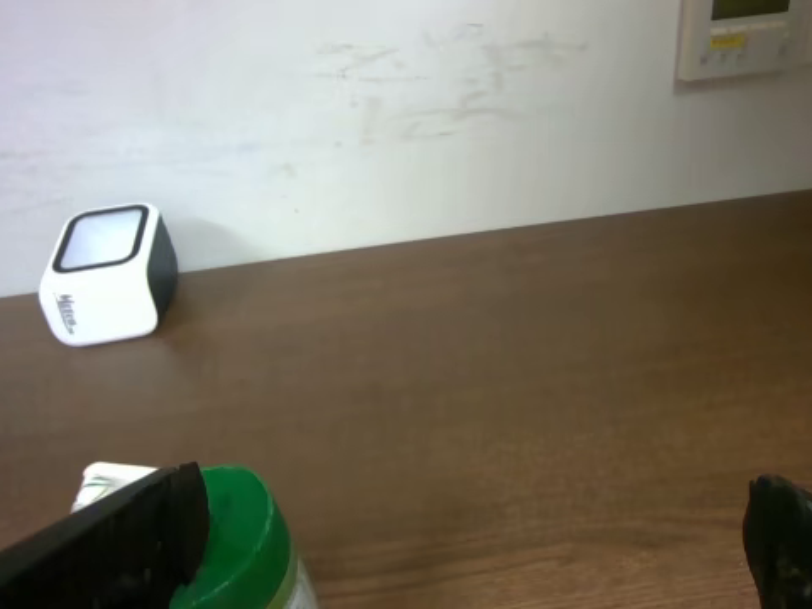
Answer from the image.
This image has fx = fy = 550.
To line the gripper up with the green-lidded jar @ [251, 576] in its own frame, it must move 3.7 inches down.
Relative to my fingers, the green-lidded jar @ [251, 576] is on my left.
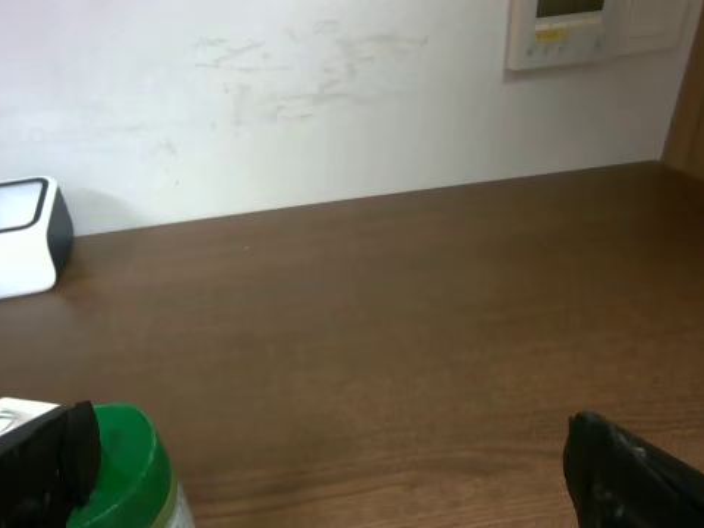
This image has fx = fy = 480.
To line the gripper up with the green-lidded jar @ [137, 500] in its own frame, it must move 3.7 inches down.
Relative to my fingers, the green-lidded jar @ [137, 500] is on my left.
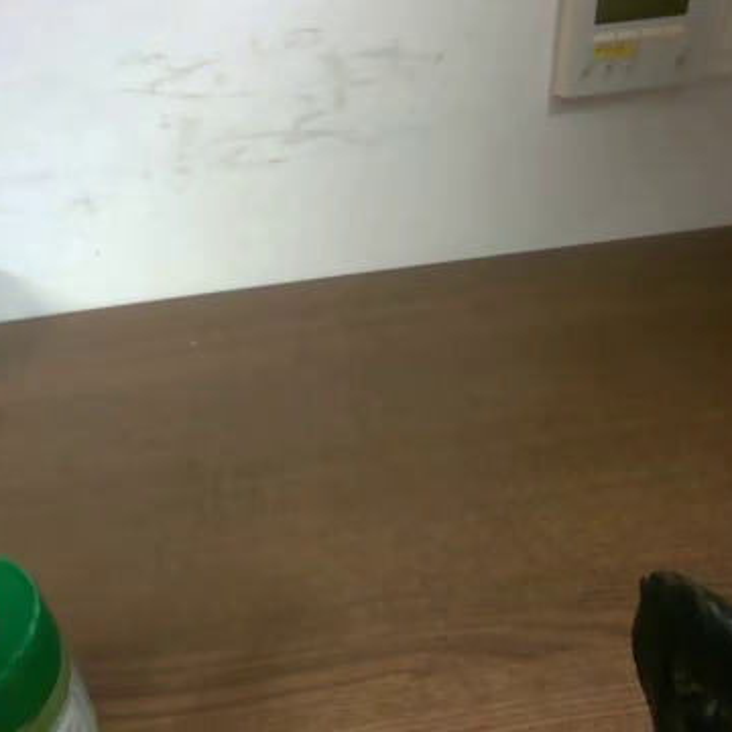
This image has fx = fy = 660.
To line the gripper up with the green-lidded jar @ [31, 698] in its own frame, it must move 3.7 inches down.
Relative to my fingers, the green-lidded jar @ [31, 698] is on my left.
